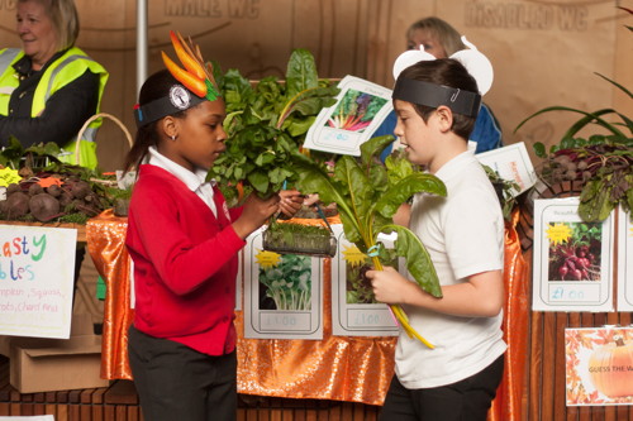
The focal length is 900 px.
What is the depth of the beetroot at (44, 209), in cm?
311.7
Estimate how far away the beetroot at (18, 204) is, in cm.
313.9
